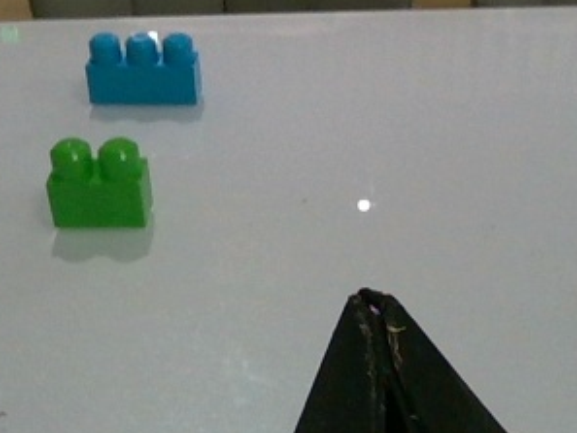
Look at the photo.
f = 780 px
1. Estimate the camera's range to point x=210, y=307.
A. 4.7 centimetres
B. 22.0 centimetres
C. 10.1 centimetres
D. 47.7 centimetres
D
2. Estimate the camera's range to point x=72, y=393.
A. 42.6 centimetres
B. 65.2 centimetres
A
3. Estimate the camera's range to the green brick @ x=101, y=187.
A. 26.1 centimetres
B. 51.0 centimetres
B
